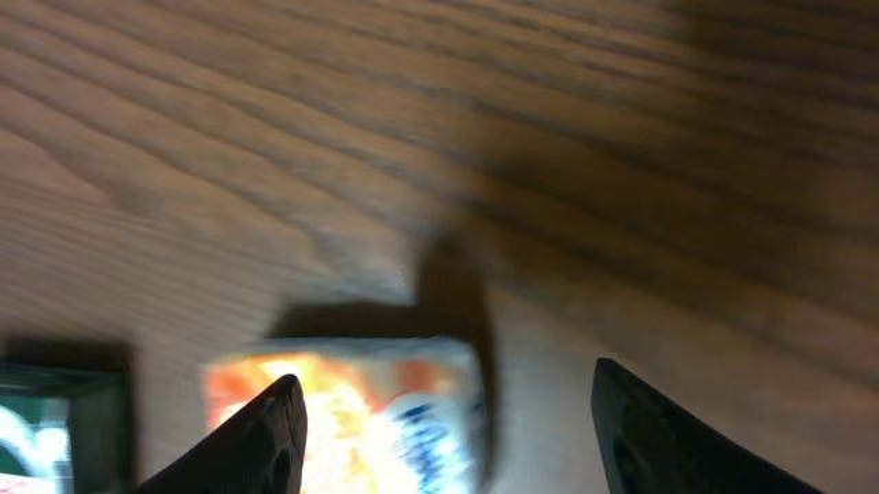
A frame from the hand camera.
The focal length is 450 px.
I need to line up with the snack bag at x=392, y=390. How far sideways? Measure in inches.
Answer:
I'd say 0.5 inches to the left.
Quick check: fingertips to the snack bag at x=392, y=390, along the approach axis, how far? Measure in inches.
Answer:
0.9 inches more.
